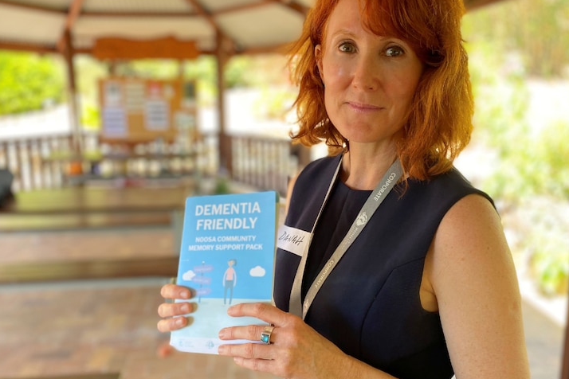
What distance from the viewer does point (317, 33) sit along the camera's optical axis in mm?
1158

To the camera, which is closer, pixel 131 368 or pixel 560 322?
pixel 131 368

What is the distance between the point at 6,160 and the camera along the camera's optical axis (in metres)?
7.26

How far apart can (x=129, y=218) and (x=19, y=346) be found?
1.13m

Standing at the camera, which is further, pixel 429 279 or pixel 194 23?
pixel 194 23

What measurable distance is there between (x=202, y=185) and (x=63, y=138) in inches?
111

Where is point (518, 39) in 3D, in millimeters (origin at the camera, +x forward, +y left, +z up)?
(11917, -5793, 3720)

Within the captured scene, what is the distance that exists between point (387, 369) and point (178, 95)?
283 inches

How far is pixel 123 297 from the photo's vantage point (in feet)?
13.7

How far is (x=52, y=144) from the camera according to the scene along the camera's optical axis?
858 centimetres

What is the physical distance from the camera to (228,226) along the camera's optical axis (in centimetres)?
106

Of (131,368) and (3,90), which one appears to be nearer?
(131,368)

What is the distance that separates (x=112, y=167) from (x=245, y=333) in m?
8.39

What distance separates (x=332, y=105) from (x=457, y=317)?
51 cm

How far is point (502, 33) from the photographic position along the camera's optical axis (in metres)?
12.2

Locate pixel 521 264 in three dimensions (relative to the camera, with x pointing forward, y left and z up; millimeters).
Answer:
(5595, -2750, -873)

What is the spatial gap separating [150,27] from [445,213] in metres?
8.30

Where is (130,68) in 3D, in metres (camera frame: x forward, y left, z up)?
(17.13, 5.37, 4.24)

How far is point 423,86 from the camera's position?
3.30 ft

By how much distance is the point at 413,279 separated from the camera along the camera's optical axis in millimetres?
934

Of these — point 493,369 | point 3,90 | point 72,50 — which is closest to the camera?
point 493,369

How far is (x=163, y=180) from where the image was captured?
765 cm

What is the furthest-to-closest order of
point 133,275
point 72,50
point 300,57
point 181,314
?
1. point 72,50
2. point 133,275
3. point 300,57
4. point 181,314
